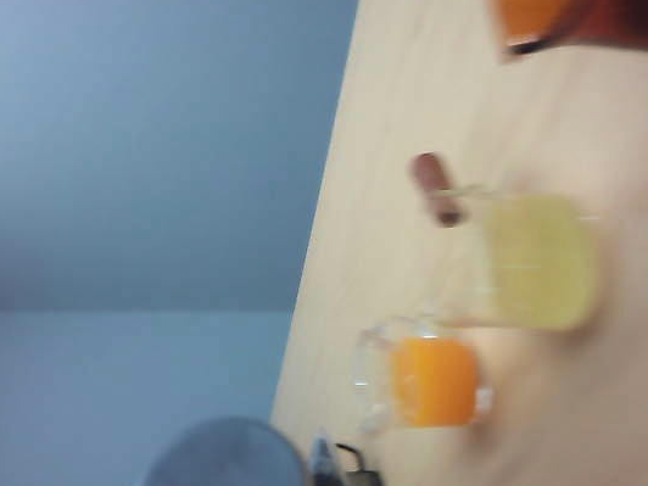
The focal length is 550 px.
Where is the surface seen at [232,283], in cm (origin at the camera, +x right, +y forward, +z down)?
(-42.8, 256.9, 18.7)

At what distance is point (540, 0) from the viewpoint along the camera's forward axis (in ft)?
0.553

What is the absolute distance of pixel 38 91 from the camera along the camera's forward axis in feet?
5.580

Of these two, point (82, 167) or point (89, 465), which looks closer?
point (82, 167)

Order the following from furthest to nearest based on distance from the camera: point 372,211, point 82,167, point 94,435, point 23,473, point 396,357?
point 94,435 → point 23,473 → point 82,167 → point 372,211 → point 396,357

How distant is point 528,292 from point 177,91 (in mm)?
1713

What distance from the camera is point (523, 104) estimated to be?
27.8 centimetres

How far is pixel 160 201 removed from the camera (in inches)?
83.52

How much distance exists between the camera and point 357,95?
0.596 metres

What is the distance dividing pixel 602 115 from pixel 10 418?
2.537 metres

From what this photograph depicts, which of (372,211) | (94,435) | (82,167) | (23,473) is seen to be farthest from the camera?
(94,435)

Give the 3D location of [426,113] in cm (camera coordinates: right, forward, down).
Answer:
(7.5, 40.2, -9.4)

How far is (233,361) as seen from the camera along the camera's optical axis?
2614 millimetres

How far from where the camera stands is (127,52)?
5.418ft

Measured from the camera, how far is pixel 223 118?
1.873 metres

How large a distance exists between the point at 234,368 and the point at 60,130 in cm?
130.5

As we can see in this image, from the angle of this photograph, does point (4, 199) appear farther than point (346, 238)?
Yes

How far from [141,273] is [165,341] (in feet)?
1.248

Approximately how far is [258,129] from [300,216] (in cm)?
48.8

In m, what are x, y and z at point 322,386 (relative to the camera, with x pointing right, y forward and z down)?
(-0.003, 0.742, 0.192)

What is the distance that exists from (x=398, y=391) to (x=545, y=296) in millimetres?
112

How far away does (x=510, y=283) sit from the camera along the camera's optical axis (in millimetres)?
236
